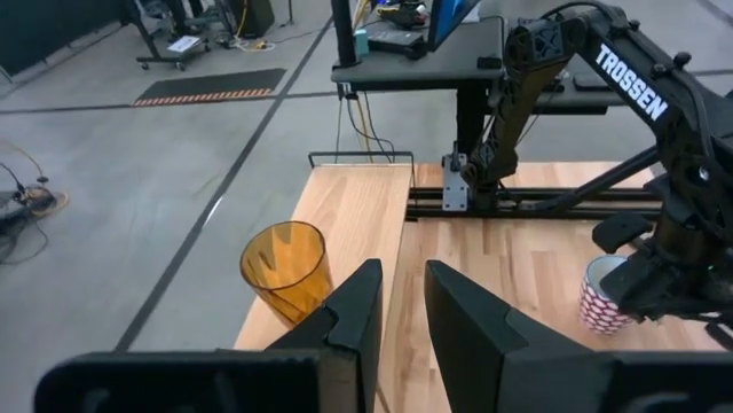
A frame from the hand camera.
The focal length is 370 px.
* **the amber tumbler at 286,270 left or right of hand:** left
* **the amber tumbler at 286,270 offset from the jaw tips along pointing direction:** 27.7cm
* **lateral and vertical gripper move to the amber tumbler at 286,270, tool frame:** left: 10.5cm, down: 15.3cm
